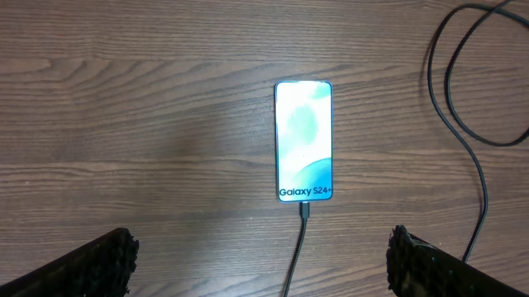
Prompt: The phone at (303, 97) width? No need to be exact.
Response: Around 3 inches, I'd say.

